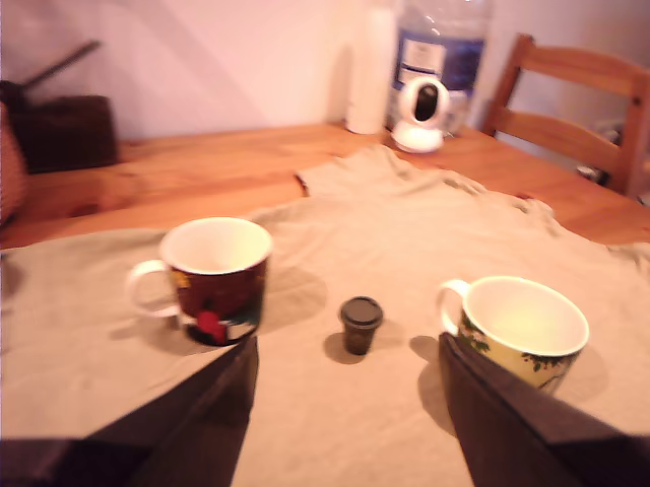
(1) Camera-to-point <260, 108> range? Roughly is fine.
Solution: ~0.78 metres
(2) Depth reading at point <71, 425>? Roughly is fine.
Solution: ~0.30 metres
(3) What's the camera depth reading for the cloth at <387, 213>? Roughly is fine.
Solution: ~0.58 metres
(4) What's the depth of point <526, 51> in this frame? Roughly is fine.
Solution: ~0.87 metres
